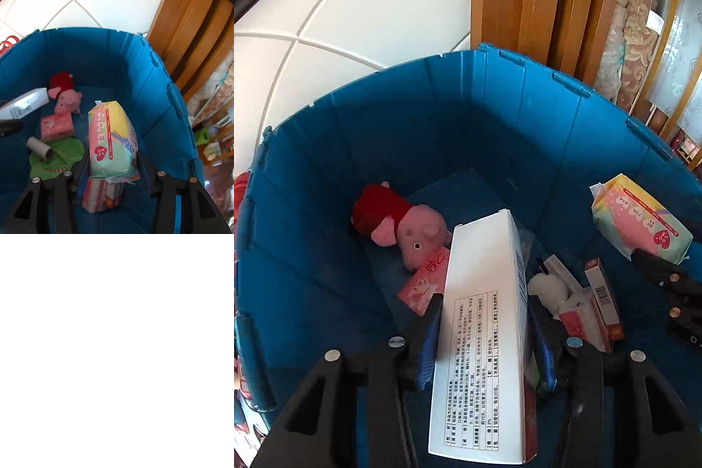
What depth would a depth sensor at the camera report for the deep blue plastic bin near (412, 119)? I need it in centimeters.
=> 34.0 cm
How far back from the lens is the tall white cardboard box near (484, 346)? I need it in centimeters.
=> 8.7 cm
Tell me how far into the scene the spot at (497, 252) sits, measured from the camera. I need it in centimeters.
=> 12.3 cm
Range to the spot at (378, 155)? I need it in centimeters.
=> 35.7 cm
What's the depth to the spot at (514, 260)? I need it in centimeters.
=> 11.4 cm
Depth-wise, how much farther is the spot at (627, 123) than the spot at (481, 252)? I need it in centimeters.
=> 3.5 cm
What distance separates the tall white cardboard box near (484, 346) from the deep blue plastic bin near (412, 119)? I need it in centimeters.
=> 36.9 cm
